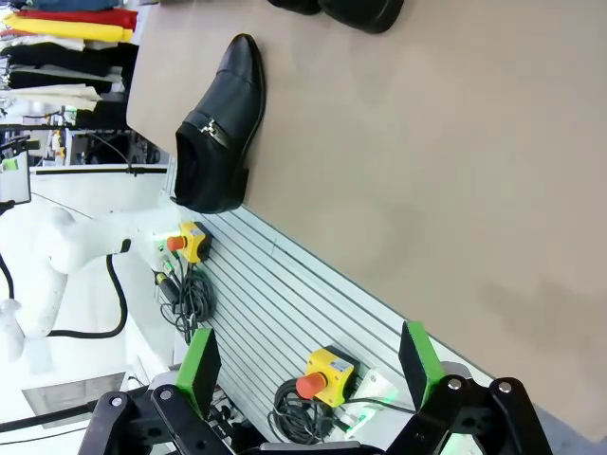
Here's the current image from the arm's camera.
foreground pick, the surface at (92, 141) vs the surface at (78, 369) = the surface at (78, 369)
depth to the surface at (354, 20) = 30.0 cm
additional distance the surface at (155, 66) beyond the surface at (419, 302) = 39.2 cm
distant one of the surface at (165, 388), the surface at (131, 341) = the surface at (131, 341)
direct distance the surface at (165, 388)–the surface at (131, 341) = 121.1 cm
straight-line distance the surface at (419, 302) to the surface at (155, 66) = 79.2 cm
